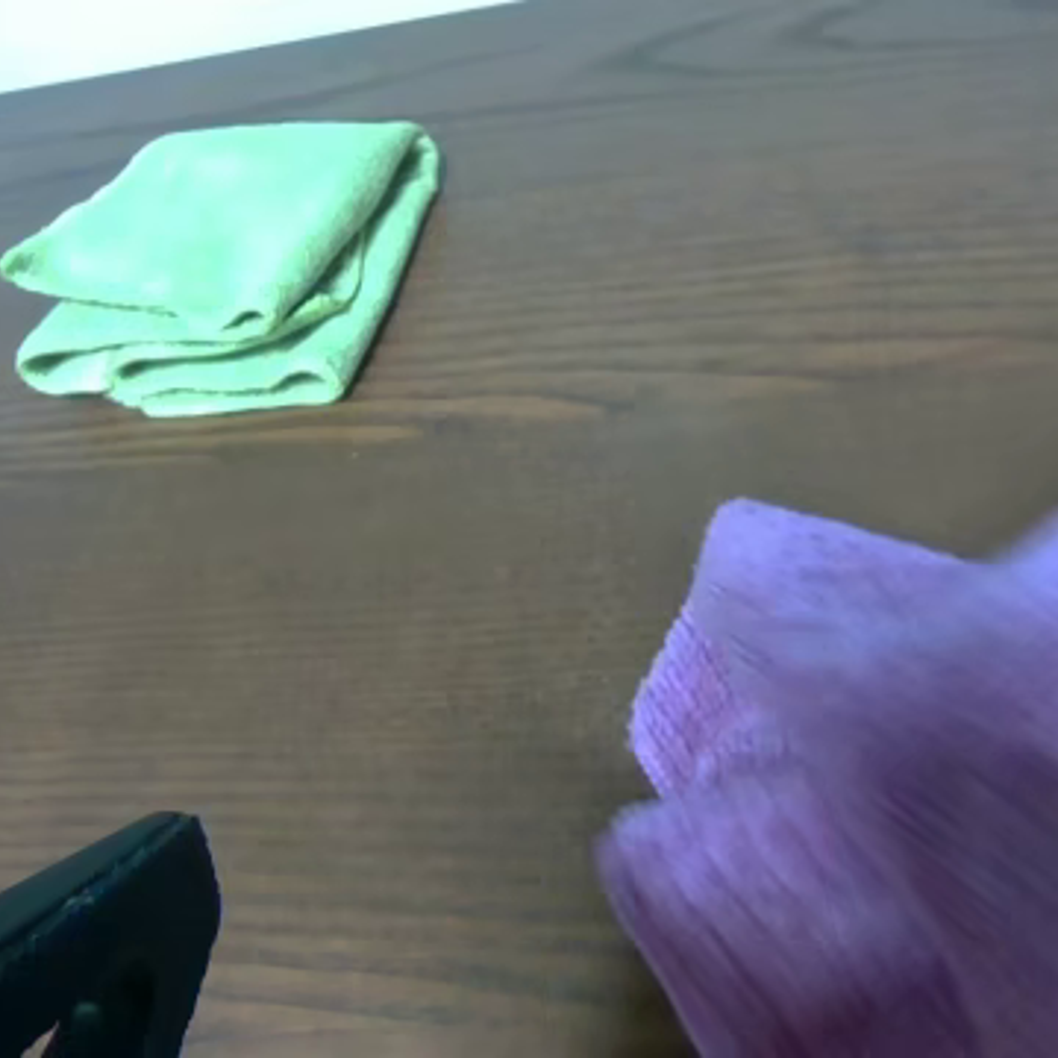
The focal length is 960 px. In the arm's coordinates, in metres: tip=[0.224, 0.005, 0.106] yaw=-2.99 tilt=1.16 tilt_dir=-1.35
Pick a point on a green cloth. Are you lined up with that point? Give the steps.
Green cloth: at (218, 268)
Spot straight below the gripper: below the image
Error right in the image ≈ -0.174 m
Error up in the image ≈ 0.267 m
Image right, in the arm's axes = (cos(yaw), sin(yaw)) = (cos(-2.99), sin(-2.99)) = (-0.989, -0.151)
Image up, in the arm's axes = (-sin(yaw), cos(yaw)) = (0.151, -0.989)
Move = error right × image right + error up × image up = -0.174 × (-0.989, -0.151) + 0.267 × (0.151, -0.989) = (0.212, -0.238) m
New position = tip + move = (0.224, 0.005) + (0.212, -0.238) = (0.436, -0.233) m
Distance to move = √(0.212² + (-0.238)²) = 0.319 m
Lined up (within 0.02 m)? 0.319 ≥ 0.02, so no
